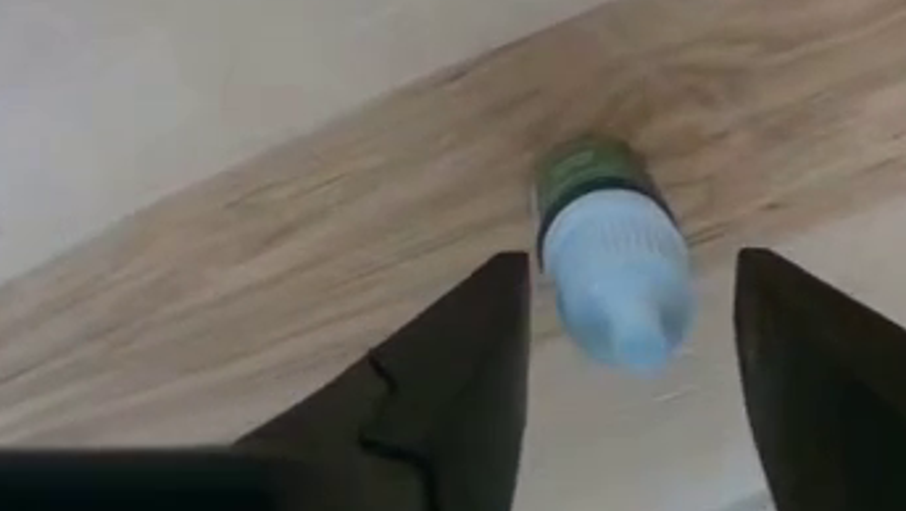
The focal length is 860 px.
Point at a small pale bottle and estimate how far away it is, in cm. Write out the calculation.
Position in the image: (609, 243)
Endpoints: (547, 281), (679, 227)
Apparent size = sqrt((679 - 547)^2 + (281 - 227)^2) = 143 px
Physical size: about 1.7 cm
Depth = focal length * physical size / apparent size = 860 * 1.7 / 143 = 10.2 cm
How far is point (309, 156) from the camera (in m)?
0.133
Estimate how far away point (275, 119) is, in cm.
13.1
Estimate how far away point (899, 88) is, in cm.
13.4
